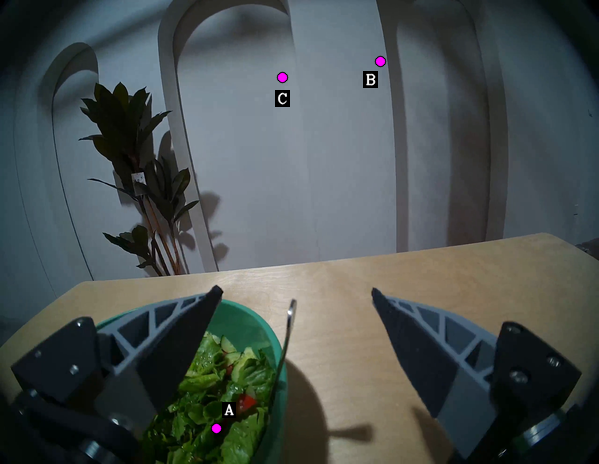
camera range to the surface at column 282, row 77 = 133.1 centimetres
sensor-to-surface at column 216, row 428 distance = 13.9 centimetres
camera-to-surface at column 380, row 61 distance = 112.3 centimetres
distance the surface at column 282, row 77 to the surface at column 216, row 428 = 162.0 centimetres
